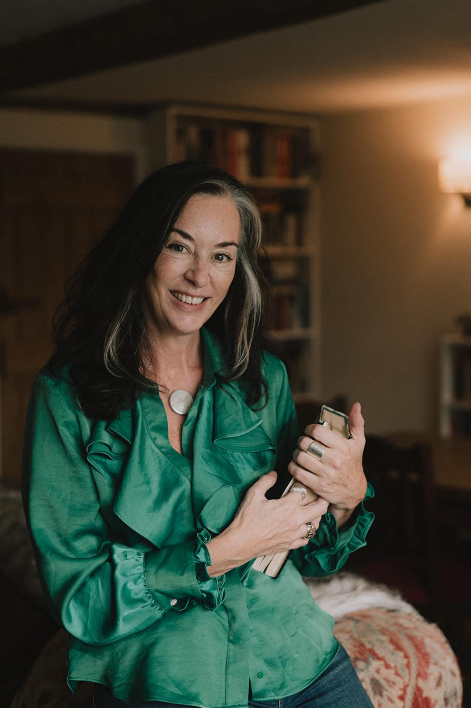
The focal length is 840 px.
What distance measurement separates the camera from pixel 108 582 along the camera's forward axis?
1.28 m

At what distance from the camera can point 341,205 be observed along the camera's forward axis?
5879 millimetres

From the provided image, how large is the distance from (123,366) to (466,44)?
2.91 m

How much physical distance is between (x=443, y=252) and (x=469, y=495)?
8.08ft

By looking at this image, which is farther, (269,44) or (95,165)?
(95,165)

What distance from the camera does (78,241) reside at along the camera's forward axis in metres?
5.25

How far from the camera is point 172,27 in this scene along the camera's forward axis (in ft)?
9.54

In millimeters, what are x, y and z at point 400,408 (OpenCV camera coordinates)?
(1100, 365, 5619)

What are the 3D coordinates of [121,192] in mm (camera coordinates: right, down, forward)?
(-737, -1047, 5405)

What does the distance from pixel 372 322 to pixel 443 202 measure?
978mm

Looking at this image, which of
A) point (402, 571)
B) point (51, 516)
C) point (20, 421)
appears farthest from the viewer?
point (20, 421)

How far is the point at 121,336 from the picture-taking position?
1451 millimetres

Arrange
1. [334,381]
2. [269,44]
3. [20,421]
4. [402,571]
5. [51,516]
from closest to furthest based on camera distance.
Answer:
1. [51,516]
2. [402,571]
3. [269,44]
4. [20,421]
5. [334,381]

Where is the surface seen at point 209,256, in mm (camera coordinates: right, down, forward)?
(-45, -169, 1456)

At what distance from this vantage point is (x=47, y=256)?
202 inches

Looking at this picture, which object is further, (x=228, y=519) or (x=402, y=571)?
(x=402, y=571)

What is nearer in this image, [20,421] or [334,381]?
[20,421]

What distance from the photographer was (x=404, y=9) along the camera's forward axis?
3107 millimetres

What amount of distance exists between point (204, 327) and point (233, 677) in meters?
0.65

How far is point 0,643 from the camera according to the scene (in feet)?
6.46

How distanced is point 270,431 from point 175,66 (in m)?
2.92

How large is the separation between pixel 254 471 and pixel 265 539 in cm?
16

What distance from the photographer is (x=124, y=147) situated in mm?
5393
